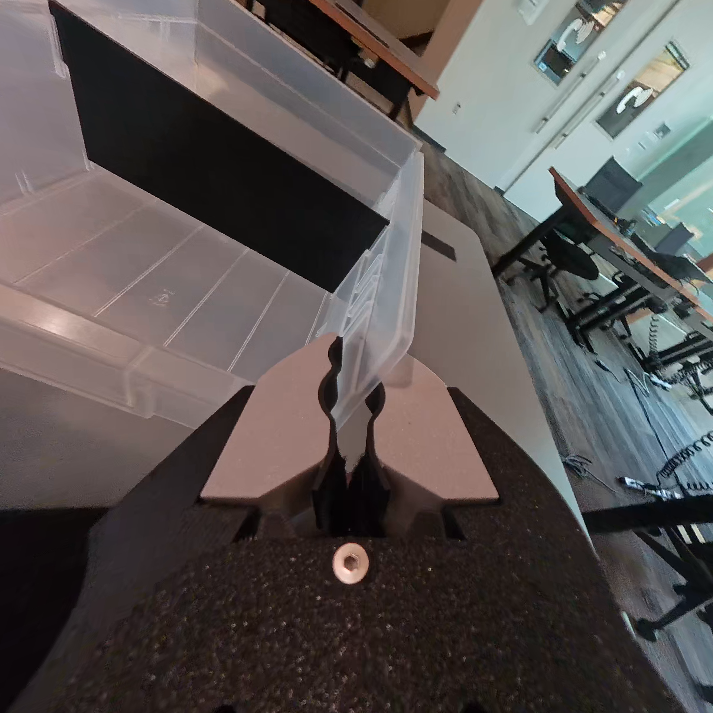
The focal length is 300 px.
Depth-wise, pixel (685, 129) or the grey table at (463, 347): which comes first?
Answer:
Closer: the grey table at (463, 347)
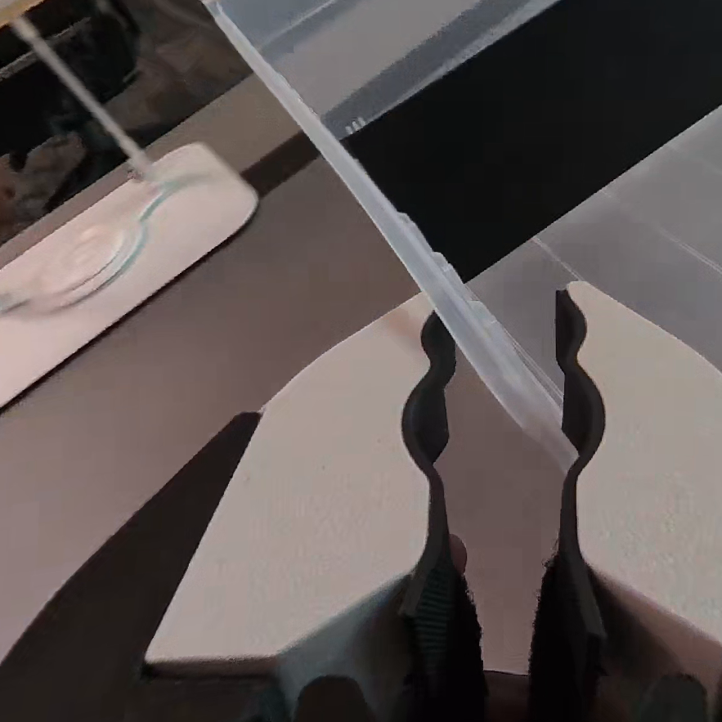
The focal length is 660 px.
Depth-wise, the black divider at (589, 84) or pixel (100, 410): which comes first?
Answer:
Closer: the black divider at (589, 84)
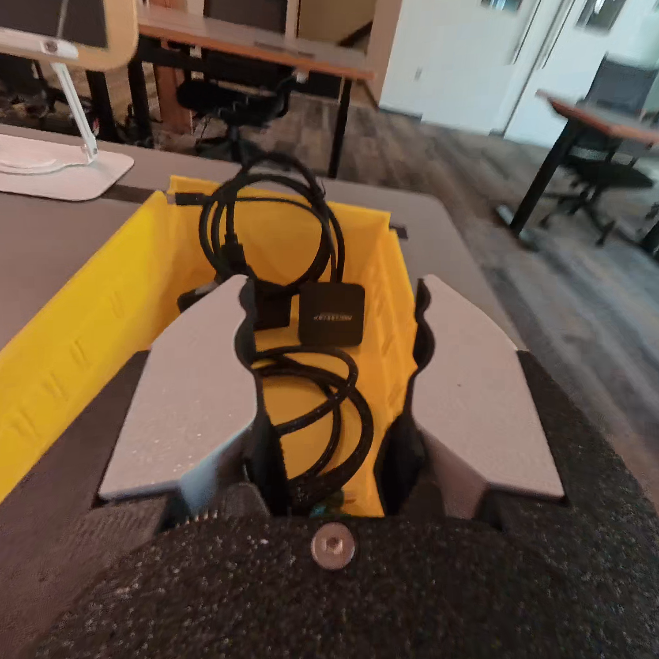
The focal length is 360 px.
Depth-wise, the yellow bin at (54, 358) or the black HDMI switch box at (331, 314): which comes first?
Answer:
Closer: the yellow bin
